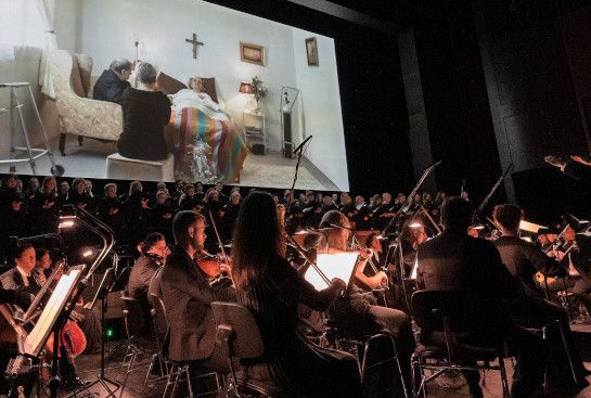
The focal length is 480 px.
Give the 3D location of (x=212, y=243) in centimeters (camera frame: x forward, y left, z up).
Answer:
(944, 165, -86)

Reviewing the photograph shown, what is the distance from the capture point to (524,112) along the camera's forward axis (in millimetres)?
12373

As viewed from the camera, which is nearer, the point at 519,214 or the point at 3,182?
the point at 519,214

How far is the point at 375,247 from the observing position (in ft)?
18.6

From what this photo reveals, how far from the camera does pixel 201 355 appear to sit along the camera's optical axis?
324 centimetres

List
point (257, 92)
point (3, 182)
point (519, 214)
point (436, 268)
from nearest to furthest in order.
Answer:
1. point (436, 268)
2. point (519, 214)
3. point (3, 182)
4. point (257, 92)

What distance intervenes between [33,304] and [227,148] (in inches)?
298

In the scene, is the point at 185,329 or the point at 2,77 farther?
the point at 2,77

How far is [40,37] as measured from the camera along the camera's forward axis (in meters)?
8.08

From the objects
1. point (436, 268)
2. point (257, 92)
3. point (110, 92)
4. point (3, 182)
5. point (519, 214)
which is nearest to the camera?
point (436, 268)

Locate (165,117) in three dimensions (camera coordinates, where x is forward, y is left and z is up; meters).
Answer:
(9.32, 2.58, 1.62)

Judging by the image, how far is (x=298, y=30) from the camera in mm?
12414

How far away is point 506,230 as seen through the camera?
404 cm

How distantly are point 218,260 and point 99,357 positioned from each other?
2859 mm

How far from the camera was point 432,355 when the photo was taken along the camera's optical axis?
3235 mm

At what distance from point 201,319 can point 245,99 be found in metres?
8.09

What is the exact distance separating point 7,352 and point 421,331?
2.86 metres

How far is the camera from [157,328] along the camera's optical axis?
3680 mm

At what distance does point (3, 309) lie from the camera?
336cm

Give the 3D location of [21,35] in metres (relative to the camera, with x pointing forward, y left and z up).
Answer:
(7.86, 4.67, 2.79)

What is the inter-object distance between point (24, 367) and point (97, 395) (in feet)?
3.30

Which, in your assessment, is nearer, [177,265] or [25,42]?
[177,265]

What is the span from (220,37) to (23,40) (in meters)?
4.11
